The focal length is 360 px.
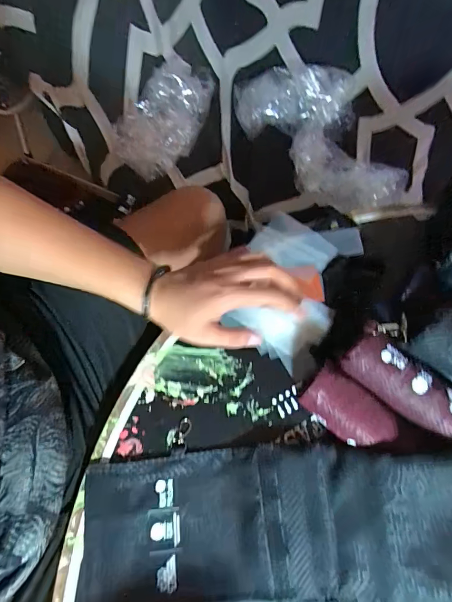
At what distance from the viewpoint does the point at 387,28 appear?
0.889 meters

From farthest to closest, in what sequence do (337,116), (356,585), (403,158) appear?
(403,158), (337,116), (356,585)

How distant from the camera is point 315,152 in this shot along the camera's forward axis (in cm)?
87.2

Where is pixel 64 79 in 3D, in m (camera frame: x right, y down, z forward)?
(-0.388, -0.534, 0.857)

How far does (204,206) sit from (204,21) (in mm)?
700

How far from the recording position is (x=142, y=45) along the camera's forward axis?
947mm

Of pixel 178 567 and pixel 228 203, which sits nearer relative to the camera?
pixel 178 567

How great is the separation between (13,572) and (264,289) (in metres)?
0.335

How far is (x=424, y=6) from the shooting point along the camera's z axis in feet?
2.749

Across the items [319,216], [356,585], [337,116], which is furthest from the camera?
[337,116]

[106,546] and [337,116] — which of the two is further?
[337,116]

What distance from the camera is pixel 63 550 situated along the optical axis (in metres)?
0.359

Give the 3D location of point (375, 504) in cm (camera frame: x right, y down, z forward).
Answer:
(14.6, 19.9, 34.6)

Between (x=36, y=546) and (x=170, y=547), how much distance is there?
0.415ft

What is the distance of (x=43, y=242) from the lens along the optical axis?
0.351 metres

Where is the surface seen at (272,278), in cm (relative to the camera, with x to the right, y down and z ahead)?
(4.7, -2.2, 35.9)

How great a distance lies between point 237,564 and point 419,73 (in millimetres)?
1193

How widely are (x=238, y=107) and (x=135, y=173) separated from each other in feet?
1.041

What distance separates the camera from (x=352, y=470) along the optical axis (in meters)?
0.365

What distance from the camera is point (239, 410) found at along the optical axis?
1.387ft

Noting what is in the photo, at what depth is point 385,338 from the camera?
0.383m

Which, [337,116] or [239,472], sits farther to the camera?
[337,116]

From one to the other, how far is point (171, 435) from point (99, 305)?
190 mm
